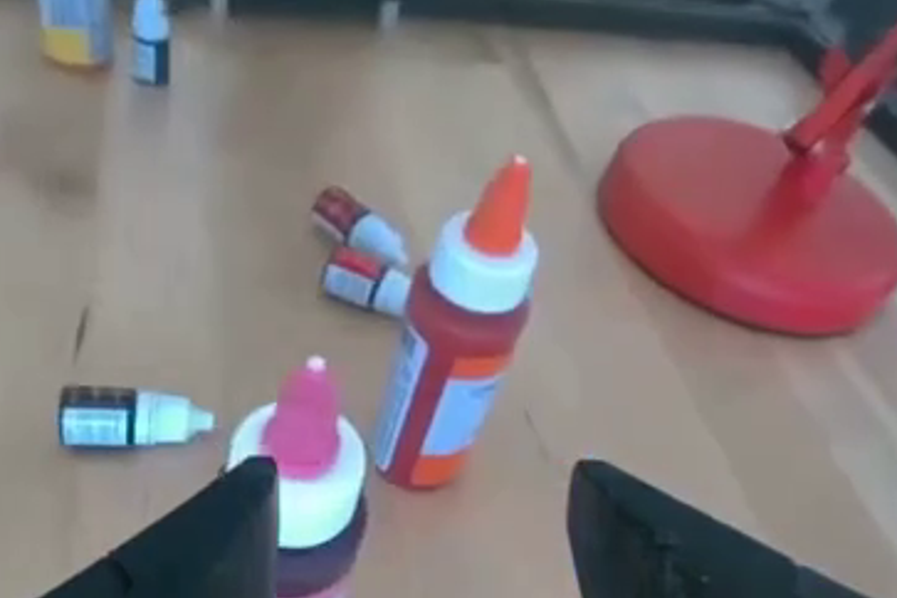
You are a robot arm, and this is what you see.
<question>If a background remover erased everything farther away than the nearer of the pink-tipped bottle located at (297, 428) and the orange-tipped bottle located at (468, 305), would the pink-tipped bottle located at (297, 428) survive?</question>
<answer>Yes.</answer>
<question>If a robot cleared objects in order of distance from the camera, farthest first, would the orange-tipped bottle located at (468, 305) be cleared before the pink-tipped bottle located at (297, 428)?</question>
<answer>Yes.</answer>
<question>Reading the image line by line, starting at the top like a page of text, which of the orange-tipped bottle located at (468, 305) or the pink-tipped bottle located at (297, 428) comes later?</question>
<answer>The pink-tipped bottle.</answer>
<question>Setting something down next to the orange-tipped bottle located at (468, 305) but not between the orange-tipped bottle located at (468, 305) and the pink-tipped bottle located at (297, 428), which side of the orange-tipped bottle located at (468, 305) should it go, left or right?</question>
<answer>Right.</answer>
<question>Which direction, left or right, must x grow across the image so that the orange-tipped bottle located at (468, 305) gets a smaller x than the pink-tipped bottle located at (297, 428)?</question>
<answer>Left.</answer>
